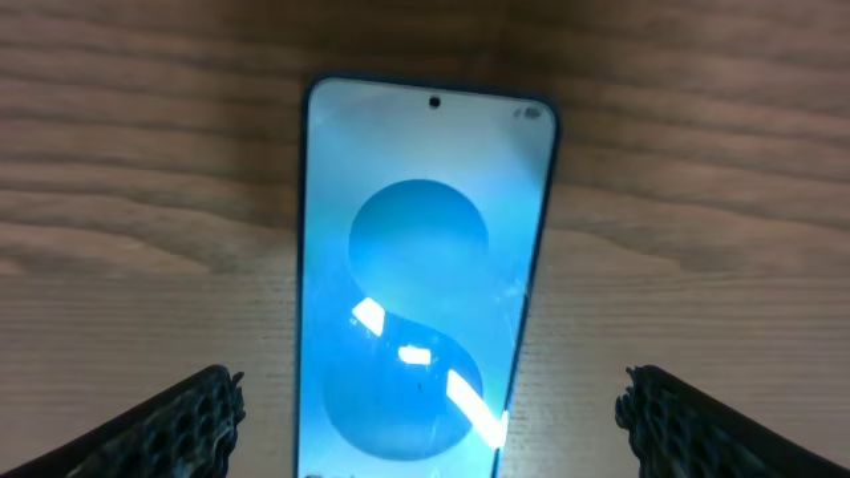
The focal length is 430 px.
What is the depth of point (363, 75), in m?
0.13
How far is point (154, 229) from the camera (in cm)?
13.7
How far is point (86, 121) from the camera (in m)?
0.13
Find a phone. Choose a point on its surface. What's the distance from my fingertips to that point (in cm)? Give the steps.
Where the fingertips would meet: pixel (424, 392), depth ~ 9.5 cm
Phone: pixel (429, 154), depth ~ 12.6 cm
Ahead = object depth - fingertip depth = 12.6 - 9.5 = 3.1 cm
Right of the fingertips ~ 0.1 cm
Down from the fingertips ~ -5.8 cm
Distance = sqrt(ahead**2 + right**2 + down**2) = sqrt(3.1**2 + 0.1**2 + (-5.8)**2) = 6.6 cm
